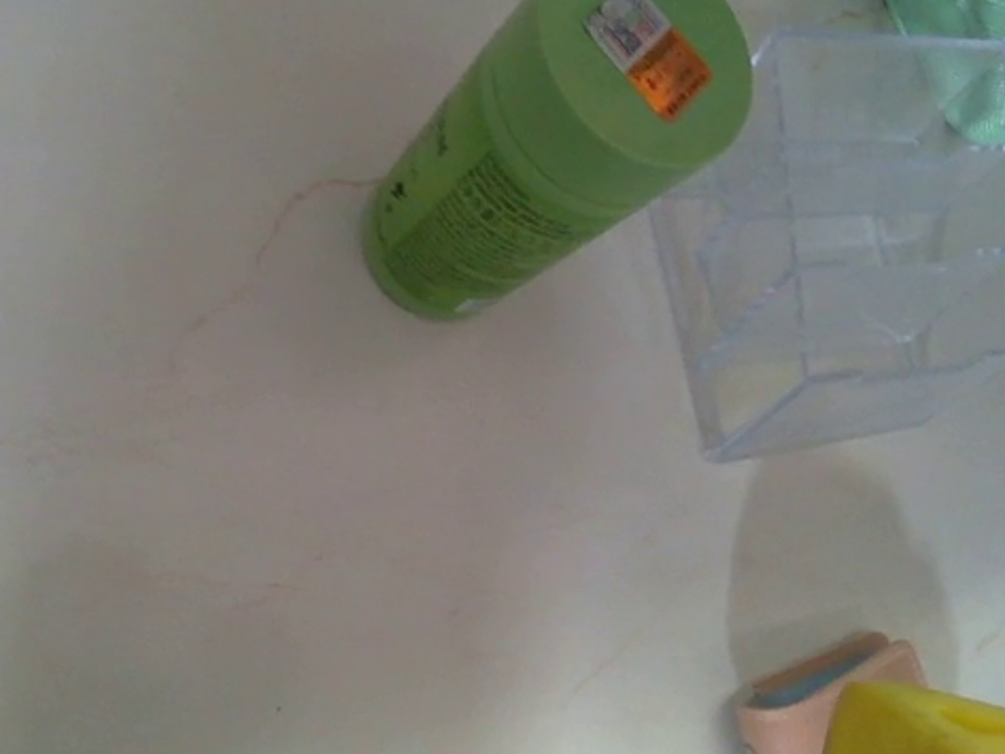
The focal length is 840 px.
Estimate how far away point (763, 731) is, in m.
0.251
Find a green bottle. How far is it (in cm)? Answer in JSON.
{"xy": [610, 88], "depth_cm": 15.2}
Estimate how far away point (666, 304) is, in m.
0.283
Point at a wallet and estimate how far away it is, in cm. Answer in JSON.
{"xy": [785, 714], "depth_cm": 25.1}
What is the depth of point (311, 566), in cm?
22.8
